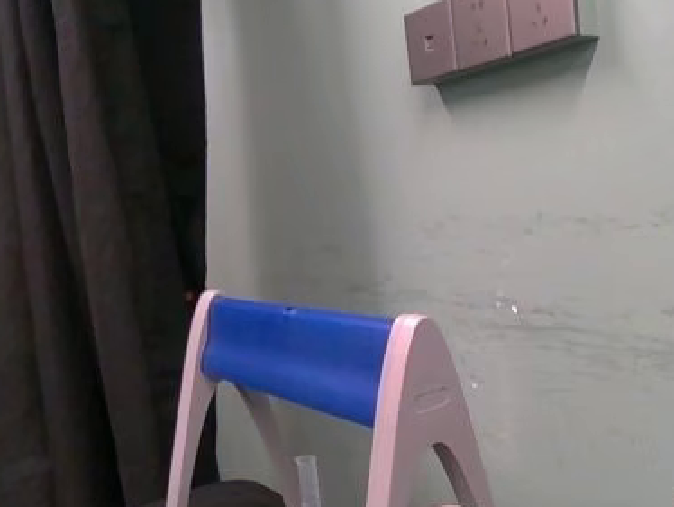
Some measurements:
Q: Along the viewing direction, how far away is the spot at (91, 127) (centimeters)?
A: The spot at (91, 127) sits about 99.2 centimeters away.
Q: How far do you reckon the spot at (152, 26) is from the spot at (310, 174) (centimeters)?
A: 36.2 centimeters or so.
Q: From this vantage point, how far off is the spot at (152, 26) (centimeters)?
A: The camera is 124.2 centimeters from the spot at (152, 26).
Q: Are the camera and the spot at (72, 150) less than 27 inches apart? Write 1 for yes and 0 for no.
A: 0
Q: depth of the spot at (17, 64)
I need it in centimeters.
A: Roughly 109.8 centimeters from the viewpoint.
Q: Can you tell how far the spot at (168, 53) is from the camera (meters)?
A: The depth is 1.258 meters.
